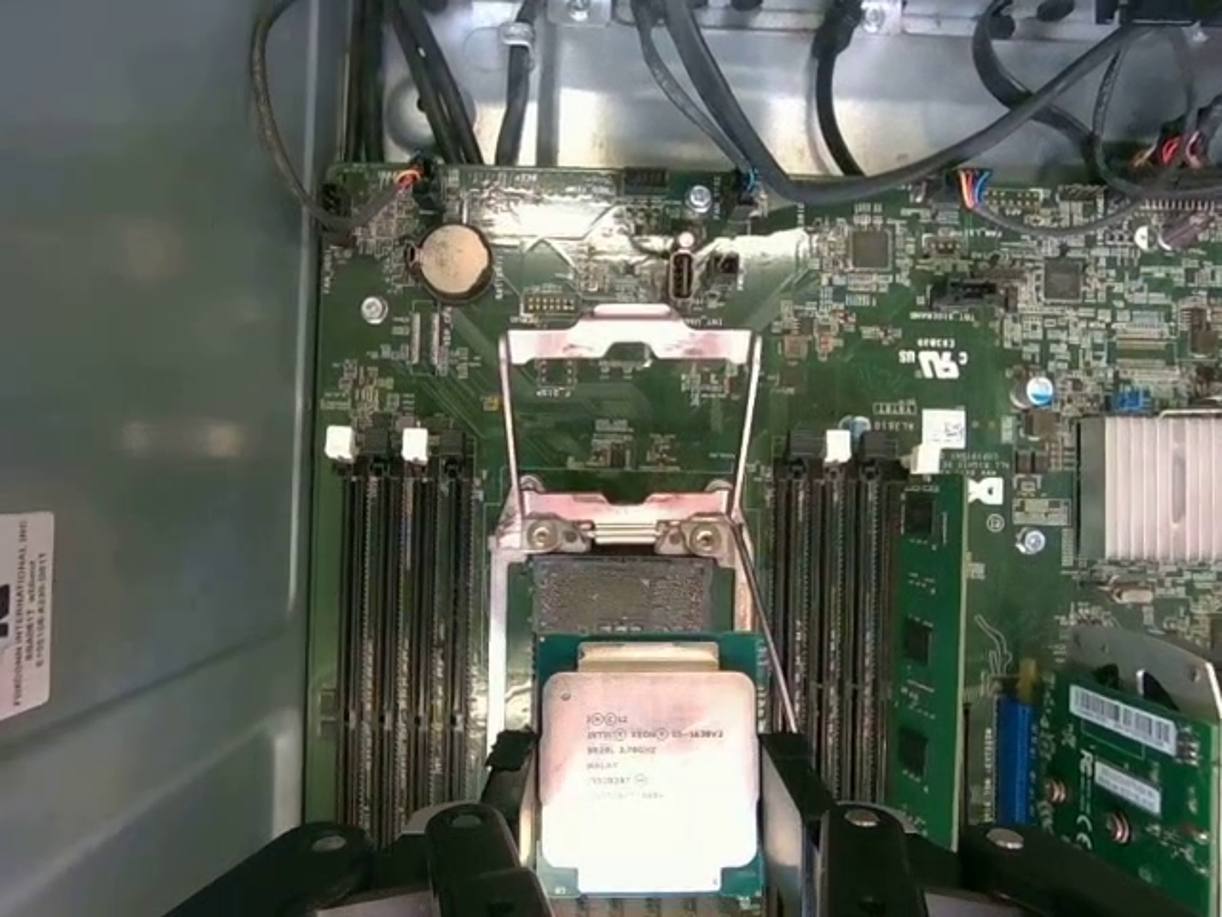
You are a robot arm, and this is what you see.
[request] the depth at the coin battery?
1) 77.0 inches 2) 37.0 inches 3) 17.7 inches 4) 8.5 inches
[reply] 4)
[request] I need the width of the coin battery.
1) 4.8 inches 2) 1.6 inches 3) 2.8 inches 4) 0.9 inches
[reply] 4)
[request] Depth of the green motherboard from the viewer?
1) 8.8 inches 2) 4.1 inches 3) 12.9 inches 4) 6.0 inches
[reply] 1)
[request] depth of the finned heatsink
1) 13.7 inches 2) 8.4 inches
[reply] 2)
